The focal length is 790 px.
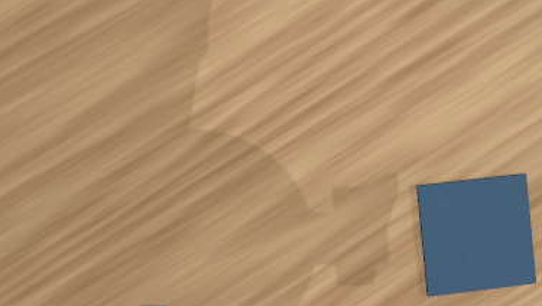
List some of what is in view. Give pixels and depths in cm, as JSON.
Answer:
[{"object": "tile", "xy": [476, 234], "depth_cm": 33.5}]

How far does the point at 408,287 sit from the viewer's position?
338mm

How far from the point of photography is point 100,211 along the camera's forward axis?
1.096 ft

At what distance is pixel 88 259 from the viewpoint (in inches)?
13.19

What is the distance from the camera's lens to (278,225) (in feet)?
1.10

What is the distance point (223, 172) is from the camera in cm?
33.4

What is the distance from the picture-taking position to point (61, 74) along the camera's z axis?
1.085ft

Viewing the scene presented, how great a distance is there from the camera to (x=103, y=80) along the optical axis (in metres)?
0.33

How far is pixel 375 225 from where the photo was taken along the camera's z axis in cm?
33.6
